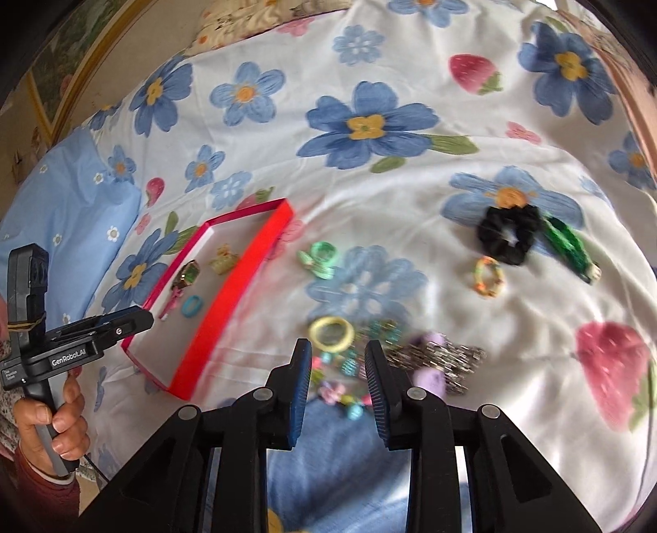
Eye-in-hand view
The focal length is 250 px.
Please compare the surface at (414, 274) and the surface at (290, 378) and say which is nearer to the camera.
The surface at (290, 378)
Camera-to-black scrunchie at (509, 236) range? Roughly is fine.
About 19 centimetres
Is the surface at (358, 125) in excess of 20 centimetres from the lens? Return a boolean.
True
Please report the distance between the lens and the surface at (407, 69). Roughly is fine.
About 37 centimetres
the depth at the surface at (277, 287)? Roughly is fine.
About 27 centimetres
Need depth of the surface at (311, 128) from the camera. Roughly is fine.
About 48 centimetres
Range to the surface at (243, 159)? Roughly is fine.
About 52 centimetres
